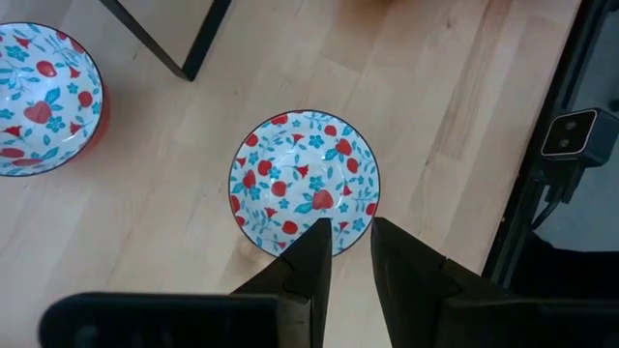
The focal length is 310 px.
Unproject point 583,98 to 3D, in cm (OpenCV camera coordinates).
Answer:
(28.8, -8.5, 32.8)

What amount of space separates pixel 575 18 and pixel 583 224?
22.5 cm

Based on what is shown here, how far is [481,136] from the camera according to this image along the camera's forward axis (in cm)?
32.2

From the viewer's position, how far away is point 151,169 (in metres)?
0.295

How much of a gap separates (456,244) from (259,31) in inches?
11.43

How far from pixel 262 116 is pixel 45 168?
0.178 meters

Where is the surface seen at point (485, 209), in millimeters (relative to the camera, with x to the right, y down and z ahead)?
(177, 32, 318)

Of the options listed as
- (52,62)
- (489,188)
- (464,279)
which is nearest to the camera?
(464,279)

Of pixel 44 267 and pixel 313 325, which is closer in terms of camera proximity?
pixel 313 325

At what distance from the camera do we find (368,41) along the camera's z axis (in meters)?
0.319

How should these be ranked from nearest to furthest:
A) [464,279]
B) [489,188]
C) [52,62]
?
[464,279]
[52,62]
[489,188]

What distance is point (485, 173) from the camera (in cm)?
32.0

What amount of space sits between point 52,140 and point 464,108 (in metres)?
0.395

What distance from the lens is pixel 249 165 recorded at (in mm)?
263

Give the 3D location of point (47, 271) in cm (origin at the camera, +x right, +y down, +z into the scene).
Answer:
(-24.1, 8.5, 28.3)

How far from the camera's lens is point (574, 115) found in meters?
0.290

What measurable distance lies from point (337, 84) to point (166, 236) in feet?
0.722

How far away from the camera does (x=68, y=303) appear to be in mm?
35

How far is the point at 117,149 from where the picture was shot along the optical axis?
294mm

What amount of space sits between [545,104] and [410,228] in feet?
0.654

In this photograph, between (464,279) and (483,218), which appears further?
(483,218)

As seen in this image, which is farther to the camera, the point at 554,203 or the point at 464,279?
the point at 554,203

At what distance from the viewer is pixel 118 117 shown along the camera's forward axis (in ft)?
0.970
